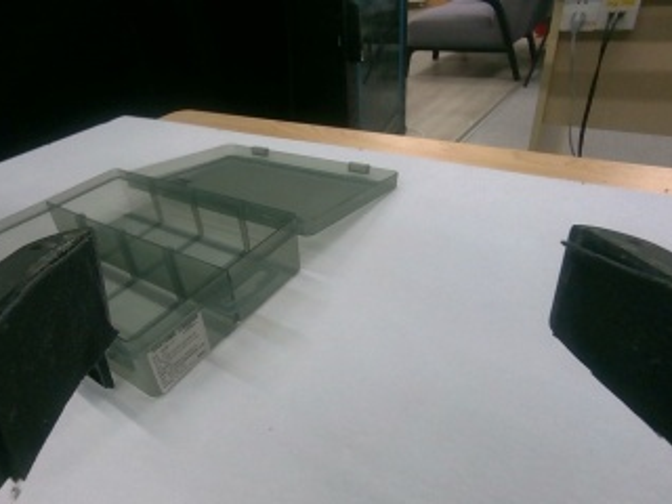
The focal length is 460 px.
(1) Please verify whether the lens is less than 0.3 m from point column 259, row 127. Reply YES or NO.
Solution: NO.
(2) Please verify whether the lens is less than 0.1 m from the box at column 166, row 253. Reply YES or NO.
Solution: NO.
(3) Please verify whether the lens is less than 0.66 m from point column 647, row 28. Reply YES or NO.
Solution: NO.
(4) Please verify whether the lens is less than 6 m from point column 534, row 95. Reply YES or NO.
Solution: YES.
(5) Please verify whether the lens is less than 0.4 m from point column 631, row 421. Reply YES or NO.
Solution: YES.
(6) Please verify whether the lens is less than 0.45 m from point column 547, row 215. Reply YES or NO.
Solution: YES.
